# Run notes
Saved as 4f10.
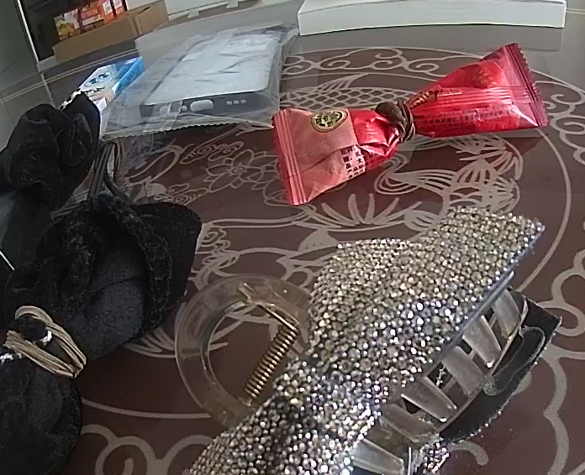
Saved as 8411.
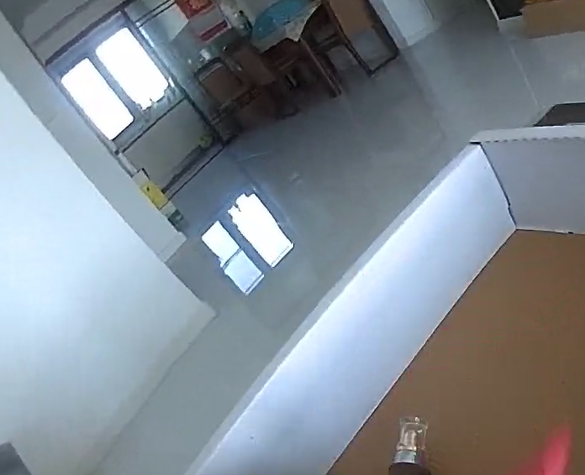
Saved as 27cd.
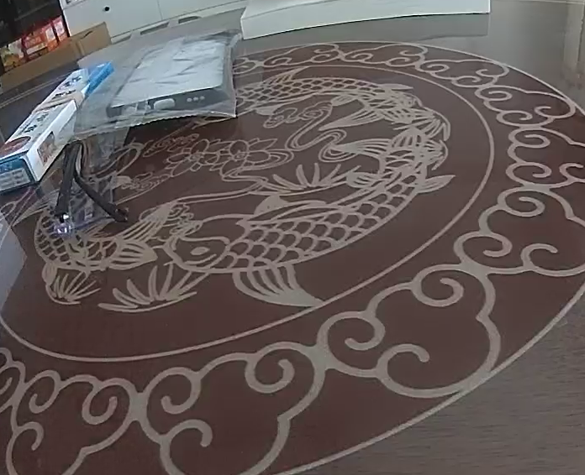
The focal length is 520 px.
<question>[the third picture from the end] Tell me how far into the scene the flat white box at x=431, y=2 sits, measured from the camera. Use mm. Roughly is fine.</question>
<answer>The flat white box at x=431, y=2 sits about 372mm away.</answer>
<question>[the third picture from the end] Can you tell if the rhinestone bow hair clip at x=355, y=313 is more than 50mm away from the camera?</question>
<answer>Yes.</answer>
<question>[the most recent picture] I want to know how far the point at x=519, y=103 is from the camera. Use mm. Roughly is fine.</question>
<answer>Depth: 252mm.</answer>
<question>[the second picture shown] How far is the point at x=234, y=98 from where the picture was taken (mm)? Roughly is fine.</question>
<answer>I'd estimate 4957mm.</answer>
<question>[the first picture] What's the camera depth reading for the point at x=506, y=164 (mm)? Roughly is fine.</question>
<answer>Around 207mm.</answer>
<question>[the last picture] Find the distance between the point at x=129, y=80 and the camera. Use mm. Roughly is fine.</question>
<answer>Roughly 331mm.</answer>
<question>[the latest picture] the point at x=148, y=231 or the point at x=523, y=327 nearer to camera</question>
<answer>The point at x=523, y=327, it seems.</answer>
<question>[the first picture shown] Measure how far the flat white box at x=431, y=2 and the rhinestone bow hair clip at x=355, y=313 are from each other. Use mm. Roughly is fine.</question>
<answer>Approximately 361mm.</answer>
